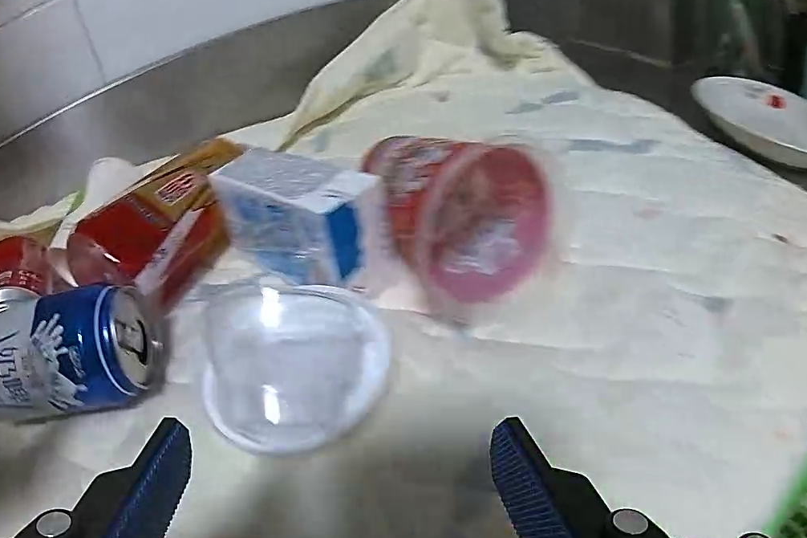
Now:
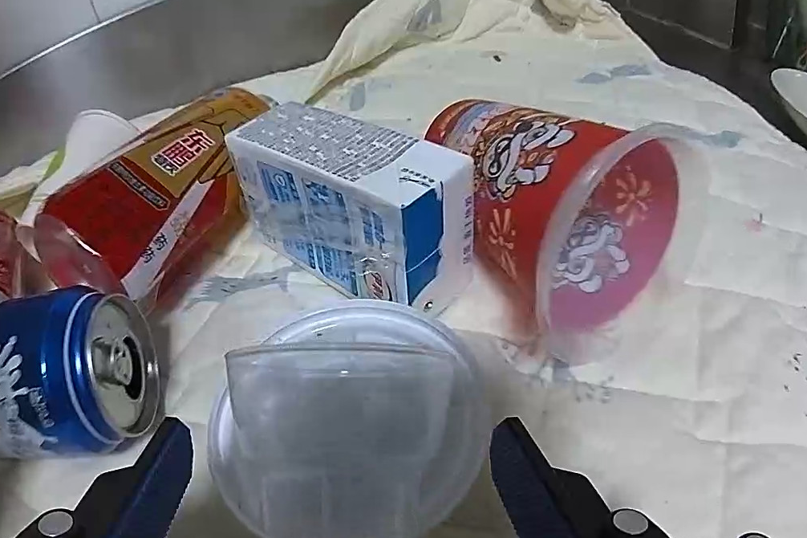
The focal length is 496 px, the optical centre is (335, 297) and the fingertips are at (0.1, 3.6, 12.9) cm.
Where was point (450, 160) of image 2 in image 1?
[363, 180]
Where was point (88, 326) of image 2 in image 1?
[111, 307]
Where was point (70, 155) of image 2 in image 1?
[90, 193]
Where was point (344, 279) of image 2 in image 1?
[297, 276]
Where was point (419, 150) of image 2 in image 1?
[343, 175]
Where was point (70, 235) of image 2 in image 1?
[96, 248]
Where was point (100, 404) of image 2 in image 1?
[121, 363]
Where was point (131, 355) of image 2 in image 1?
[141, 332]
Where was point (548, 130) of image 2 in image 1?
[436, 152]
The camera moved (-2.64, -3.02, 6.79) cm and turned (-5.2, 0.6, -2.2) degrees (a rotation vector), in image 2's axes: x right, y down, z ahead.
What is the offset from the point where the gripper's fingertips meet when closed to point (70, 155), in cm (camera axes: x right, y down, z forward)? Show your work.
Match in image 1: (90, 193)
Lens distortion: too large to triangulate
Depth ~ 24.4 cm
Right of the camera ~ -15.1 cm
Down from the camera ~ -8.1 cm
From the fingertips = (right, down, depth) - fingertips = (-15.1, -8.1, 24.4) - (0.1, 3.6, 12.9) = (-15.2, -11.7, 11.5) cm
Between the fingers? no
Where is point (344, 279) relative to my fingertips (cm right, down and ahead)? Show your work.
Match in image 1: (297, 276)
Lens distortion: small
Corrected for the turn = (297, 276) rotated by (5.2, -0.6, 2.2) degrees = (293, 229)
Shift in x = 293 - 344 = -51 px
Pixels from centre = 293 - 335 = -42 px
Depth = (focal length * move right - pixels from centre * move ahead) / shift = (496 * (-2.64) - (-42) * 6.79) / (-51) = (-1309.44 - (-285.18)) / (-51) = -1024.26 / (-51) = 20.1 cm
Right of the camera = (x - centre x) * depth / focal length = (344 - 335) * 20.1 / 496 = 0.4 cm
Down from the camera = (y - centre y) * depth / focal length = (279 - 297) * 20.1 / 496 = -0.7 cm
From the fingertips = (right, down, depth) - fingertips = (0.4, -0.7, 20.1) - (0.1, 3.6, 12.9) = (0.3, -4.3, 7.2) cm
Between the fingers? no
